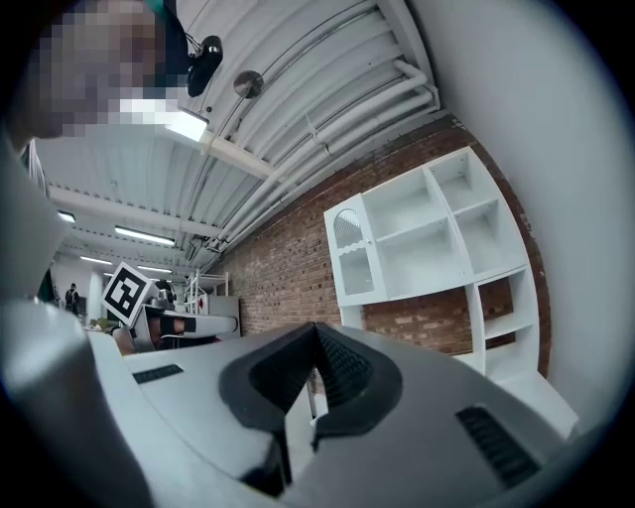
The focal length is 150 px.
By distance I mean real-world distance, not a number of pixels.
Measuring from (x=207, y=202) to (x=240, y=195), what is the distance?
59.2 cm

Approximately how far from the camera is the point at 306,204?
1.684 meters

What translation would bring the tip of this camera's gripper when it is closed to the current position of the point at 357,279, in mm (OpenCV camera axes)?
(262, 132, 827)

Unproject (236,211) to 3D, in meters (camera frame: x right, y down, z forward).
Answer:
(-1.412, -0.672, 2.381)

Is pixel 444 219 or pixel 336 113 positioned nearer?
pixel 444 219

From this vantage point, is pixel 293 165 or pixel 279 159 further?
pixel 279 159

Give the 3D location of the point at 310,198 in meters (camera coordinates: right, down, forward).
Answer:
(-0.090, -0.591, 1.663)

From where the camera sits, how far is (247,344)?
0.232 feet

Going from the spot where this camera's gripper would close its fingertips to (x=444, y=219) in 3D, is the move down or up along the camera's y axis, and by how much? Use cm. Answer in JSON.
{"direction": "up", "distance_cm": 20.3}

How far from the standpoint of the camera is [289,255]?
1.711 meters

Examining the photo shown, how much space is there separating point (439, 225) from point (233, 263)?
3137 mm

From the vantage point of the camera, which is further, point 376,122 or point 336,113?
point 336,113

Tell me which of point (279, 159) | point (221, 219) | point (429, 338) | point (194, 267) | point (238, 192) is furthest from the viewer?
point (194, 267)

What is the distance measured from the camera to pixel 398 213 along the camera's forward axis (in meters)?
0.954

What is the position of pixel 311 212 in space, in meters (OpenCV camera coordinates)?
(-0.075, -0.412, 1.608)

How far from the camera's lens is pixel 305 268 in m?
1.519

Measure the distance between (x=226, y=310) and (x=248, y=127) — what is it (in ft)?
8.002

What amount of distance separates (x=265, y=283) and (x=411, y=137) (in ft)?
7.512

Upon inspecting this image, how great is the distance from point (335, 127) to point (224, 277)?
3147 millimetres

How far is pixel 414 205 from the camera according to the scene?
0.890 meters

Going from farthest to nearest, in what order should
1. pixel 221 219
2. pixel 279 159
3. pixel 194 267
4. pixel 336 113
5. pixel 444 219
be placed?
pixel 194 267 → pixel 221 219 → pixel 279 159 → pixel 336 113 → pixel 444 219

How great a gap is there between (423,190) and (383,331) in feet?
3.354

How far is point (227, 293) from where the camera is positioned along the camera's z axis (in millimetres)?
2594

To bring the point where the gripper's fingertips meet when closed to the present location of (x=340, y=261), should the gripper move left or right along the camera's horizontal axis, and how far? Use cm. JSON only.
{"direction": "right", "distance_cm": 14.8}

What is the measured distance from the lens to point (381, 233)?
39.66 inches

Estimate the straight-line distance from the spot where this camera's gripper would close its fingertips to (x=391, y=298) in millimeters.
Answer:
727

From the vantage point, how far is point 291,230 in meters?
1.769
